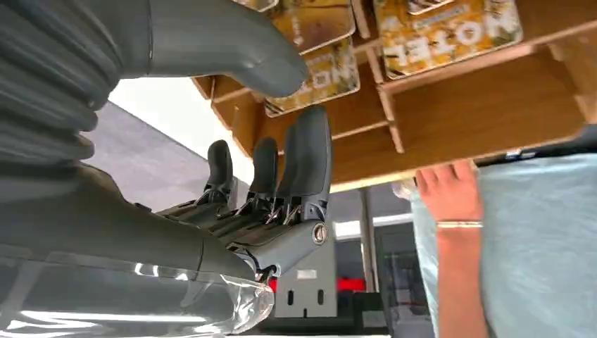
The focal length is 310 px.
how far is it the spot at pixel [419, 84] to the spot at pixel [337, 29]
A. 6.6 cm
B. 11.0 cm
B.
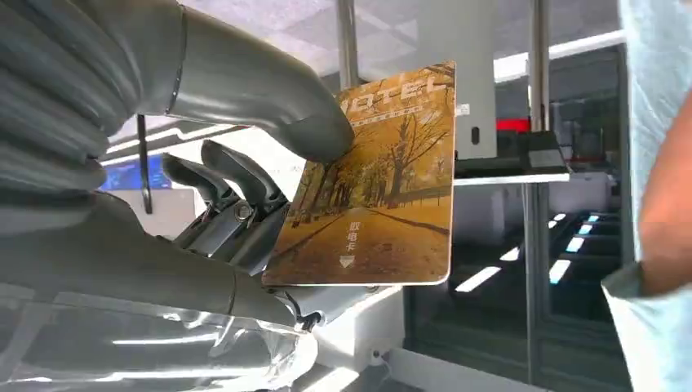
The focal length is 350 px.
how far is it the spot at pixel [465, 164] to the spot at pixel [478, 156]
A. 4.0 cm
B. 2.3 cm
A.
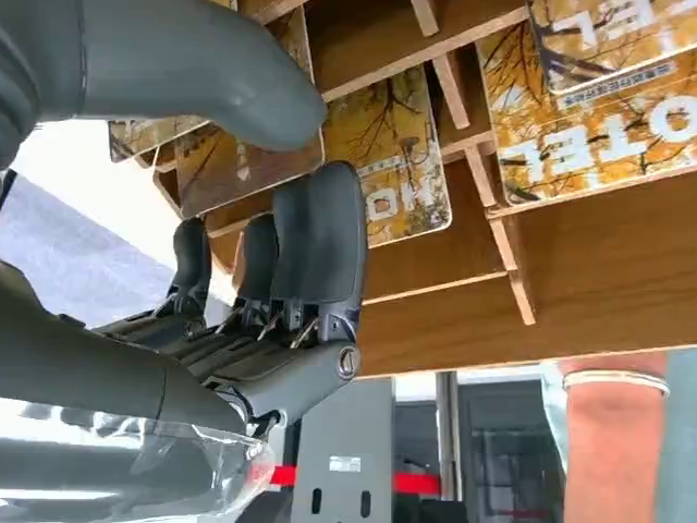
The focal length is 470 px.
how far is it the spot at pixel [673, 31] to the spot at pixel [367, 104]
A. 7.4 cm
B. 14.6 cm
A.
